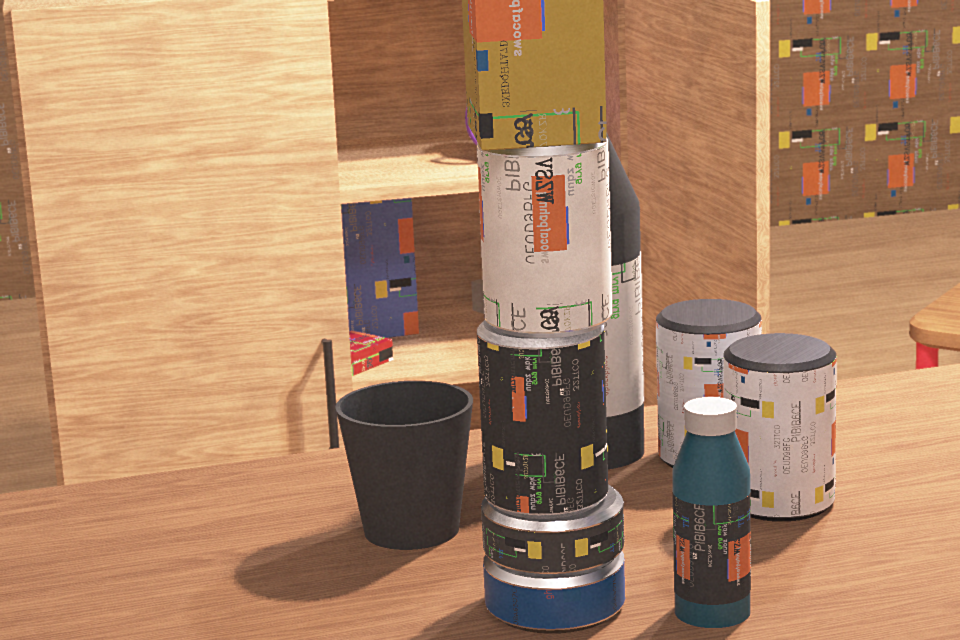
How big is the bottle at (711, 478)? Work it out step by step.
Actual span ≈ 13.6 cm
Endpoints: (711, 397), (711, 627)
Apparent span = 627 - 397 = 230 px
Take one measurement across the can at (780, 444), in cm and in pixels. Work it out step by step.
Actual span ≈ 12.6 cm
Endpoints: (780, 333), (780, 521)
Apparent span = 521 - 333 = 188 px
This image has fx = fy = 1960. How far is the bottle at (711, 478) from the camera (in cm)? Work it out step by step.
Depth = focal length × actual span / apparent span = 1960 × 13.6 / 230 = 115.9 cm
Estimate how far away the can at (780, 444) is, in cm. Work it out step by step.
Depth = focal length × actual span / apparent span = 1960 × 12.6 / 188 = 131.4 cm
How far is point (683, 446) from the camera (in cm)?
113.9
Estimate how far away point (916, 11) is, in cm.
468.7
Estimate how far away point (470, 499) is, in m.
1.359
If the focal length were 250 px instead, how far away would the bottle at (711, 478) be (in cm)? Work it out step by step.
Depth = focal length × actual span / apparent span = 250 × 13.6 / 230 = 14.8 cm
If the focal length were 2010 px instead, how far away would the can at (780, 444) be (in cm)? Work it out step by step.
Depth = focal length × actual span / apparent span = 2010 × 12.6 / 188 = 134.7 cm
